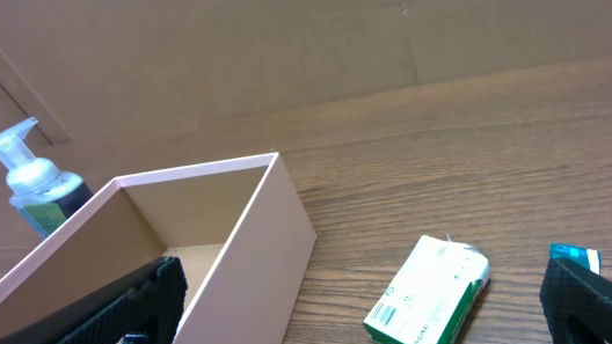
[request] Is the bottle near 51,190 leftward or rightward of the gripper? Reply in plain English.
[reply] Left!
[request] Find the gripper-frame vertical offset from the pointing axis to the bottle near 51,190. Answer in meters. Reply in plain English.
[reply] It's 0.141 m down in the gripper's frame.
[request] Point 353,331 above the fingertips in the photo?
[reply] No.
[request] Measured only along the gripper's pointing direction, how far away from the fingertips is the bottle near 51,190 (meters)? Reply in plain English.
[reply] 0.267 m more.
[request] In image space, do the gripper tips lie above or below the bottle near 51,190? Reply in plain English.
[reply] The gripper tips appear below the bottle near 51,190 in the frame.
